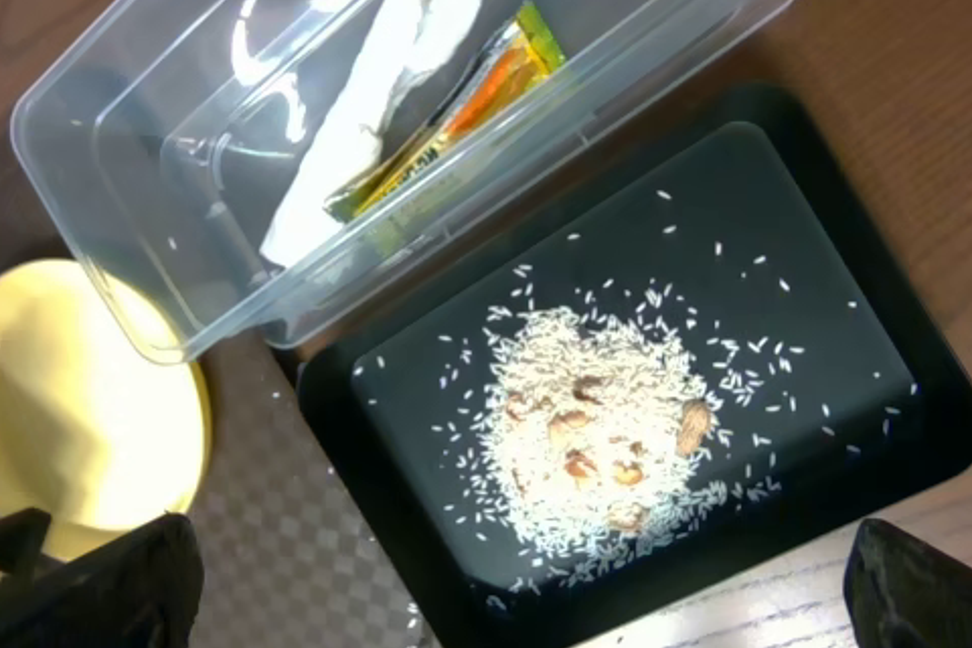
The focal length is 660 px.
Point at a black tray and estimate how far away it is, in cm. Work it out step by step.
Location: (748, 177)
Edges: (392, 558), (887, 255)
Span in the image = sqrt((887 - 392)^2 + (558 - 255)^2) = 580 px
True span: about 28.3 cm
Depth = focal length * true span / span in the image = 660 * 28.3 / 580 = 32.2 cm
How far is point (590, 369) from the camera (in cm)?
33.1
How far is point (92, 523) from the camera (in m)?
0.421
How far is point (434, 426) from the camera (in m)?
0.357
